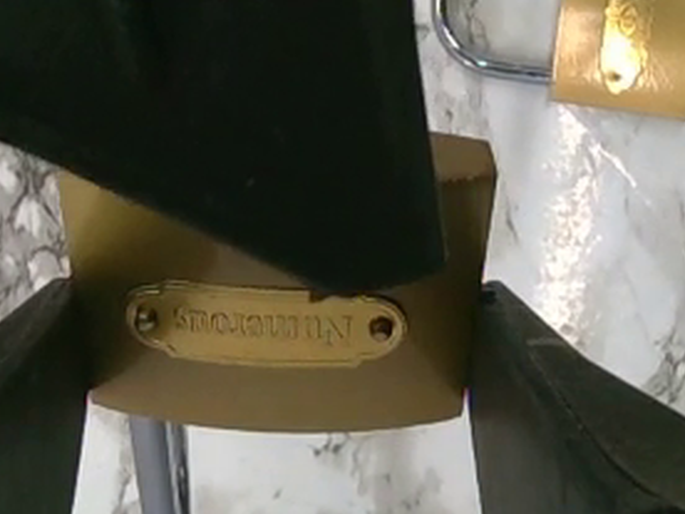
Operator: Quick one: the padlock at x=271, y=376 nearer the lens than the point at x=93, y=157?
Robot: No
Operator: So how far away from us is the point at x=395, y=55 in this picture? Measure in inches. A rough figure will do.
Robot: Its depth is about 3 inches.
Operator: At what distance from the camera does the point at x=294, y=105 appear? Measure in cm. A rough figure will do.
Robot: Its depth is about 9 centimetres.
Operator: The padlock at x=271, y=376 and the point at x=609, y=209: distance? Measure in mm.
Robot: Roughly 262 millimetres in a straight line.
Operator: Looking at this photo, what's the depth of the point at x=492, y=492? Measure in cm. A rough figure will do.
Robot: I'd say 12 centimetres.
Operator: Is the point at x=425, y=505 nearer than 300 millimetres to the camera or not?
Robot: No
